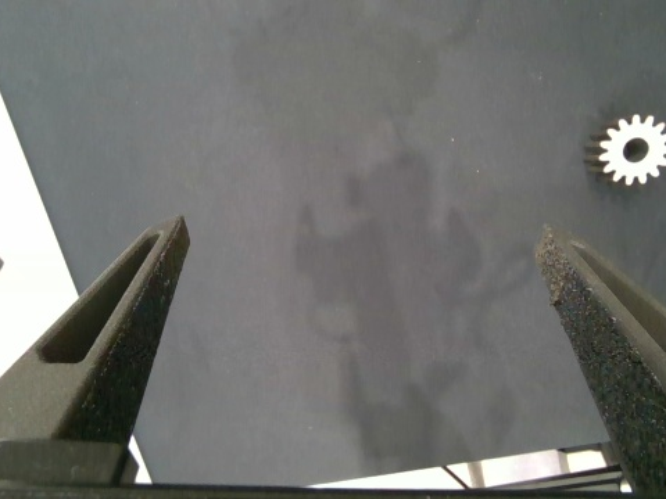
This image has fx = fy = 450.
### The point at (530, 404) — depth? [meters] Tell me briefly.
The estimated depth of the point at (530, 404) from the camera is 0.35 metres.

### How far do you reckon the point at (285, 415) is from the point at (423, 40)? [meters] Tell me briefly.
Measured point to point, the point at (285, 415) and the point at (423, 40) are 0.31 metres apart.

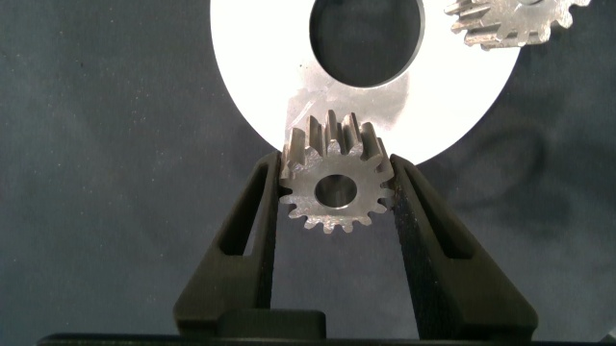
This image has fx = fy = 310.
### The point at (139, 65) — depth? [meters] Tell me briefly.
The estimated depth of the point at (139, 65) from the camera is 0.15 metres.

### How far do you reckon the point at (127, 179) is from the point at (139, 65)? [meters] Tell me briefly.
Measured point to point, the point at (127, 179) and the point at (139, 65) are 0.06 metres apart.

